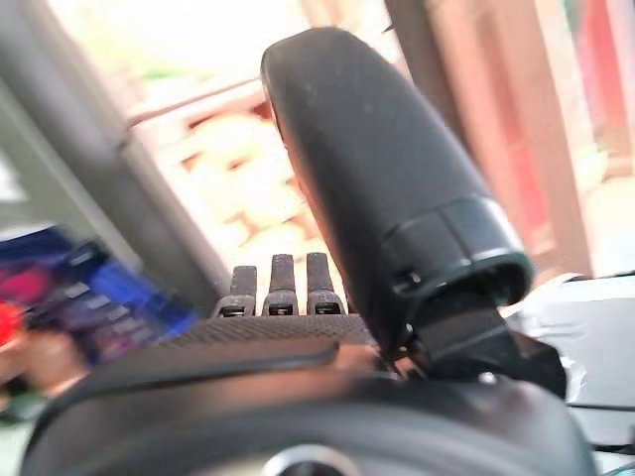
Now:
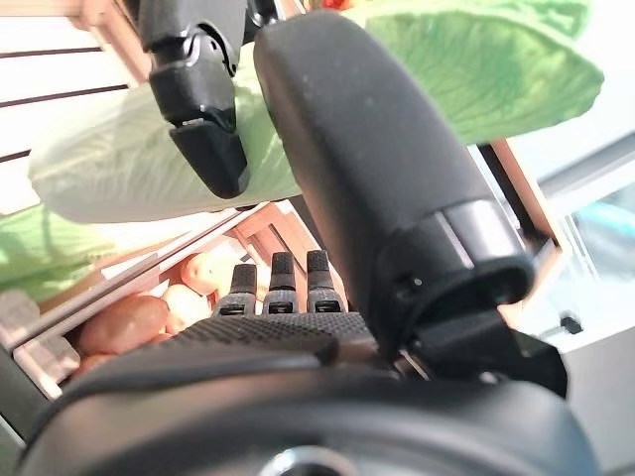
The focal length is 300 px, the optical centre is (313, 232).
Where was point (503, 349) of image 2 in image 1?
on the gripper
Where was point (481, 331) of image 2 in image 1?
on the gripper
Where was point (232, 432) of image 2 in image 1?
on the gripper
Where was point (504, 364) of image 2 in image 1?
on the gripper
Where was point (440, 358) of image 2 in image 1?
on the gripper
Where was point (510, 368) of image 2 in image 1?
on the gripper
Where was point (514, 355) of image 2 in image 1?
on the gripper
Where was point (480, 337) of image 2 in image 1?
on the gripper
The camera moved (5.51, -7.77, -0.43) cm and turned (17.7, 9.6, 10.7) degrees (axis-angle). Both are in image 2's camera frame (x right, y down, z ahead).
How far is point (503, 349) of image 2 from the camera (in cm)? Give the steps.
Same point in image 1: it moves with the camera, so can't triangulate
Depth by eye ≈ 5.9 cm
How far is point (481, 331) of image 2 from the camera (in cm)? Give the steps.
Same point in image 1: it moves with the camera, so can't triangulate
Depth by eye ≈ 5.9 cm
